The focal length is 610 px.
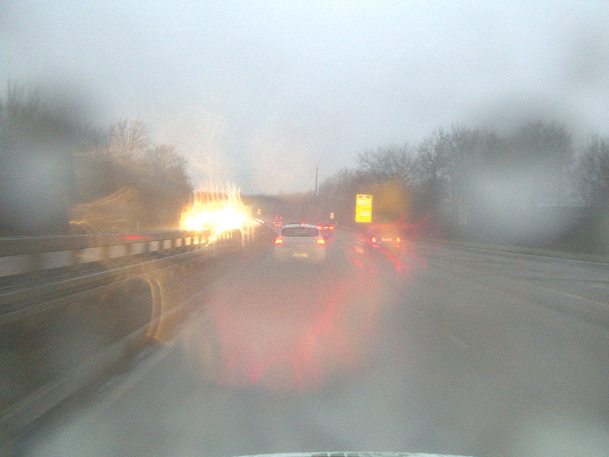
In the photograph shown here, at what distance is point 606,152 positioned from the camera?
45.3m

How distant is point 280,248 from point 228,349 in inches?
436

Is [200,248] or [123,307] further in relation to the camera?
[200,248]

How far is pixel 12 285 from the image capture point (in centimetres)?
781

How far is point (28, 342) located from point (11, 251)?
1.20m

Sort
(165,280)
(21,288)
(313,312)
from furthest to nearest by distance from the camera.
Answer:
1. (313,312)
2. (165,280)
3. (21,288)

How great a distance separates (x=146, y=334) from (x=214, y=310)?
9.16 feet

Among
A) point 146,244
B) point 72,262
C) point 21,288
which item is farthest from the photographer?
point 146,244

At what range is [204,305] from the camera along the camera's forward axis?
11.5 m

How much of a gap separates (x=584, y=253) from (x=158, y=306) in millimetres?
28648

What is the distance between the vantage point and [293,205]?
1876 cm

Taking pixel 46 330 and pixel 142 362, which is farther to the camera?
pixel 46 330

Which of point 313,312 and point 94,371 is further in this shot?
point 313,312

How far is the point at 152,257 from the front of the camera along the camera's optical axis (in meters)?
13.3

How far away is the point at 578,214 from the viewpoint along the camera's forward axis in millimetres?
44429

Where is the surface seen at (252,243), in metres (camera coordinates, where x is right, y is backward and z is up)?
(-1.56, -18.49, -0.44)

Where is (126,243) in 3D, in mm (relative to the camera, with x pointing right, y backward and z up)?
(-3101, -10874, -241)

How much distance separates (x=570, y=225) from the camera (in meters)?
43.0

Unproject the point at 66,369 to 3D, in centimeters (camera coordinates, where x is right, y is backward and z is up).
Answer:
(-237, -623, -134)

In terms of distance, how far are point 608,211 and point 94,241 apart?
1528 inches

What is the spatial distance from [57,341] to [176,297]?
474 centimetres

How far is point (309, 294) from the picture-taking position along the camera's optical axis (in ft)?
60.9

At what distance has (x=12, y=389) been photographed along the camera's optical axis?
5372mm
